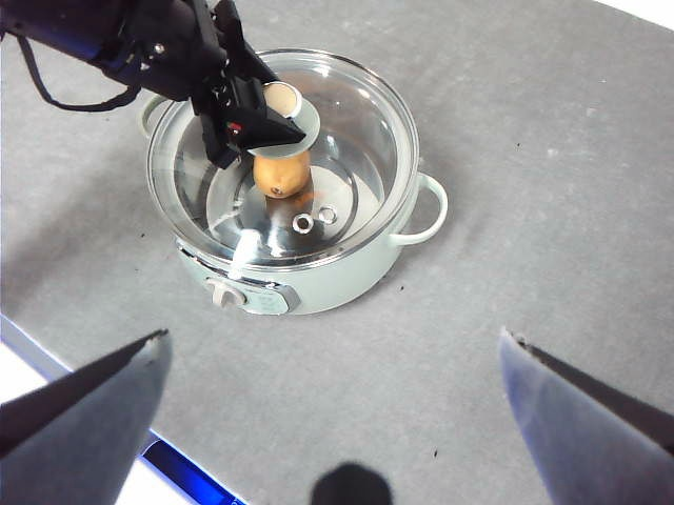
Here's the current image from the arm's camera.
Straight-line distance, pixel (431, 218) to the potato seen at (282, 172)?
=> 194 mm
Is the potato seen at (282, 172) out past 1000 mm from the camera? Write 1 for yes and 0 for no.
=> 0
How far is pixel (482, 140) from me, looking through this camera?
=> 590 mm
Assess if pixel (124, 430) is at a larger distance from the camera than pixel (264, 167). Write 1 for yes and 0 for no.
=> 0
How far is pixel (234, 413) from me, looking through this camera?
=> 466 mm
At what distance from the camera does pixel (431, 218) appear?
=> 549 mm
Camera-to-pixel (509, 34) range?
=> 660 mm
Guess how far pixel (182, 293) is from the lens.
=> 516 mm
